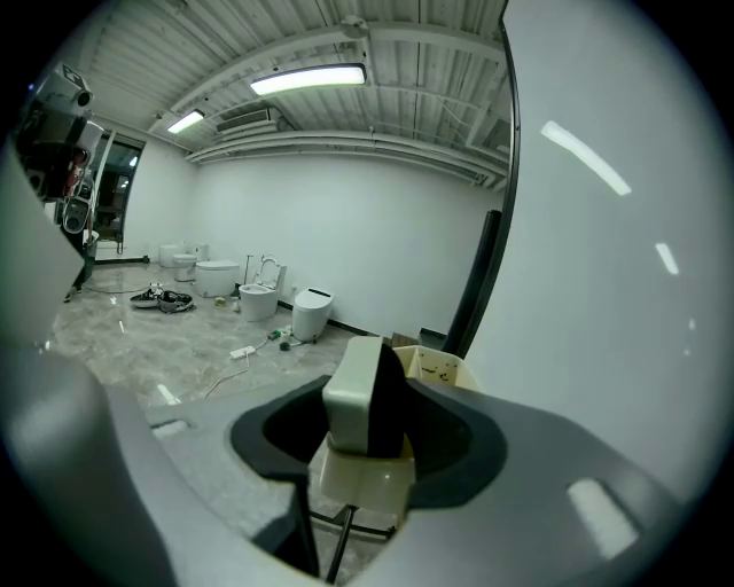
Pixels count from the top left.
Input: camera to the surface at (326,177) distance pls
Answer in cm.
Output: ~224.1 centimeters
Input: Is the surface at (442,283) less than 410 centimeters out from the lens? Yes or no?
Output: Yes
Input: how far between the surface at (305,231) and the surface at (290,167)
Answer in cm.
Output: ~115.1 centimeters
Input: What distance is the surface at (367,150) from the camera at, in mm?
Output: ~2002 millimeters
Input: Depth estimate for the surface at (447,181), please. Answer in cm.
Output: ~200.4 centimeters
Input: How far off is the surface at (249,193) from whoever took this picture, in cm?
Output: ~247.6 centimeters
